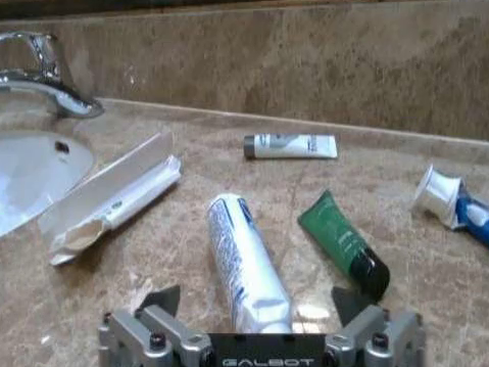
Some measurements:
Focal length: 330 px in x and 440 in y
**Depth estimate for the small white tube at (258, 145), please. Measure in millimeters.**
About 416 mm

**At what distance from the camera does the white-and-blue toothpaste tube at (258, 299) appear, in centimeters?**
About 20.6 cm

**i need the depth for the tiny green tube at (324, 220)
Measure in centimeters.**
About 28.8 cm

